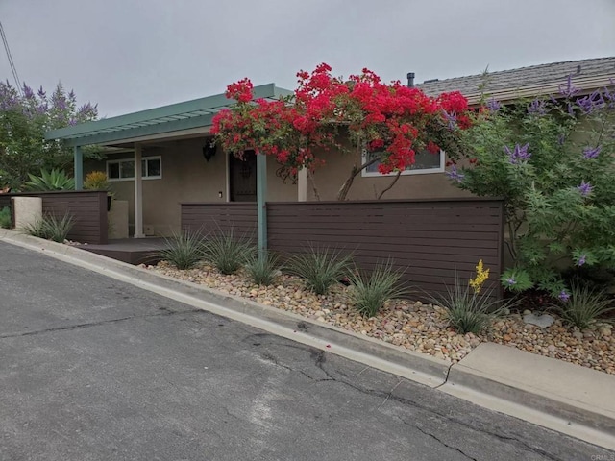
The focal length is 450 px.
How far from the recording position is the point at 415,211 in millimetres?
6195

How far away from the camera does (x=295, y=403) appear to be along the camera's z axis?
3.51 metres

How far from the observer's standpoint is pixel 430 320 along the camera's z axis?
543cm

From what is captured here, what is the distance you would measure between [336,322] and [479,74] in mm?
8280

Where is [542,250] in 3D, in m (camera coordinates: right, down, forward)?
(2.75, 0.23, 5.21)

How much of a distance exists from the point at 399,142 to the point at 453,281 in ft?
6.50

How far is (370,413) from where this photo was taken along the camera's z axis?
3.45 metres

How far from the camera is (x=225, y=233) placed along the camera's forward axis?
828 cm

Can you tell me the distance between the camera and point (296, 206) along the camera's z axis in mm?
7469

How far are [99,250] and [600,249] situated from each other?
800 cm

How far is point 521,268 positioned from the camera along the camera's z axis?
531 centimetres

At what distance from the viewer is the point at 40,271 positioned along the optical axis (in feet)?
23.8

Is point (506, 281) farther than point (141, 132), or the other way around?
point (141, 132)

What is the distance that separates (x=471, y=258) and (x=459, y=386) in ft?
6.89

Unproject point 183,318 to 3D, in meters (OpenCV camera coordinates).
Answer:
(-1.54, 1.09, 5.50)

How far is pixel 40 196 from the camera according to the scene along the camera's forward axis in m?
10.4

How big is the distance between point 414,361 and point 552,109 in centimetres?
411

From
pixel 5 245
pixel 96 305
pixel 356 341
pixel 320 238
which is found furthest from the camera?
pixel 5 245

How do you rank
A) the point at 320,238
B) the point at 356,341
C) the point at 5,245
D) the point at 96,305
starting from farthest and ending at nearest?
the point at 5,245 → the point at 320,238 → the point at 96,305 → the point at 356,341

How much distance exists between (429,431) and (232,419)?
143 cm

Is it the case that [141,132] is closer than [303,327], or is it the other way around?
[303,327]

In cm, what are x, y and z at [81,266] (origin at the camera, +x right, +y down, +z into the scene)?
(-401, 64, 789)

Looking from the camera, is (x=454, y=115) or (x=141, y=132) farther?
(x=141, y=132)
